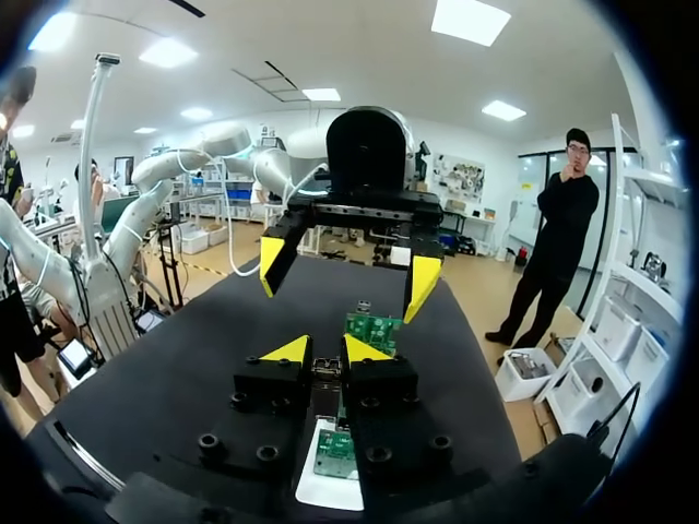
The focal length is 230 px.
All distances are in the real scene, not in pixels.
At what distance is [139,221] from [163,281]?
1.925 meters

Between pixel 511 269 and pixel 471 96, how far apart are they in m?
2.964

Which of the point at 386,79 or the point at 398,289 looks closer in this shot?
the point at 398,289

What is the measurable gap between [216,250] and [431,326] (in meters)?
3.073

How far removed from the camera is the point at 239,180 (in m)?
4.474

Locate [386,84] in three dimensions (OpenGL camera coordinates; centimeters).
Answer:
(77.3, 259.3, -275.9)

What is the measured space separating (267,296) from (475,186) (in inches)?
185.46

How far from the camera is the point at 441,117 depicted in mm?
3546

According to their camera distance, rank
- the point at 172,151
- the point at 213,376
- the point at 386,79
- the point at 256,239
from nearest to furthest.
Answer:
the point at 213,376, the point at 172,151, the point at 386,79, the point at 256,239

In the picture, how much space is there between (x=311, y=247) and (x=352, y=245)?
0.728m

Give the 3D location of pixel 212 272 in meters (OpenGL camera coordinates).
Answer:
(-1.347, -0.194, -2.283)

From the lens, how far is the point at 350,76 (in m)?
2.645

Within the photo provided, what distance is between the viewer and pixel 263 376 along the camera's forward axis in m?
0.071

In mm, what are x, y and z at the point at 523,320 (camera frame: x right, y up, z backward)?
(1967, -687, -1744)

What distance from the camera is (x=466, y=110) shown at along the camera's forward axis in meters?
2.940

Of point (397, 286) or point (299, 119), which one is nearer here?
point (397, 286)

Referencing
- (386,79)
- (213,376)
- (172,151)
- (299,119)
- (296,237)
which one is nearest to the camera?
(296,237)

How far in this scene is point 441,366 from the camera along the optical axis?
356mm

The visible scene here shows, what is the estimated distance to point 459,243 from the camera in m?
3.805

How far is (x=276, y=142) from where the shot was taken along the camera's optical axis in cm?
419.7

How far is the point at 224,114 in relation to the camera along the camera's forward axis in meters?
4.104

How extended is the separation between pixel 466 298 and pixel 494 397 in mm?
2291

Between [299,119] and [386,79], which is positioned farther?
[299,119]
